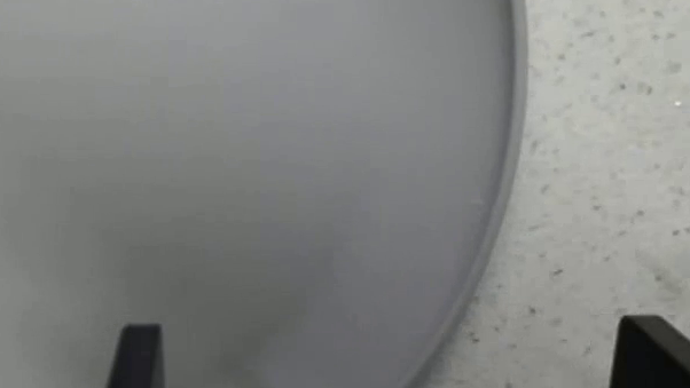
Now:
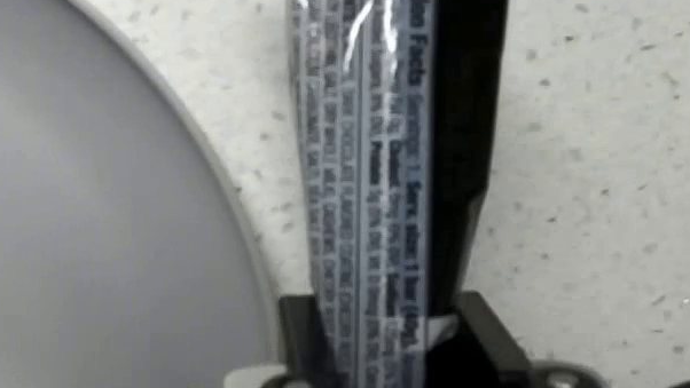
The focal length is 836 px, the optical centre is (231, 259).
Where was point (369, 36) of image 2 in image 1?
out of view
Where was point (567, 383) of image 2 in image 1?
on the gripper
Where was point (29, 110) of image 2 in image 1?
out of view
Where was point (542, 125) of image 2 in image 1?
out of view
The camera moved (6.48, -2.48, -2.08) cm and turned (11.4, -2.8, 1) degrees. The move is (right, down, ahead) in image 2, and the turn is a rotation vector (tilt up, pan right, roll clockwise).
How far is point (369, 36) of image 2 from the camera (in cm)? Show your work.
Same point in image 1: out of view, so can't triangulate
Depth by eye ≈ 13.6 cm
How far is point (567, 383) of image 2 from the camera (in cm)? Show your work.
Same point in image 1: it moves with the camera, so can't triangulate
Depth by eye ≈ 12.5 cm
